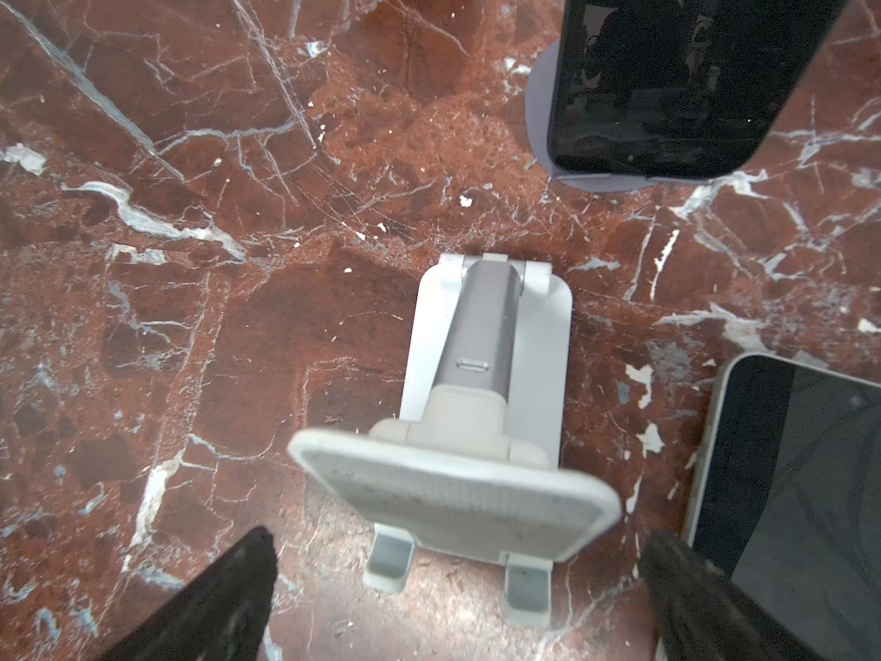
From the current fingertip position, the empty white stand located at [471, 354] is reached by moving six millimetres right, thirty-three millimetres up and thirty-three millimetres forward.
